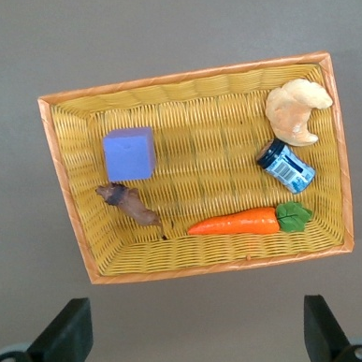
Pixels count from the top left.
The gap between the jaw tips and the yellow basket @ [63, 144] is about 0.41 metres.
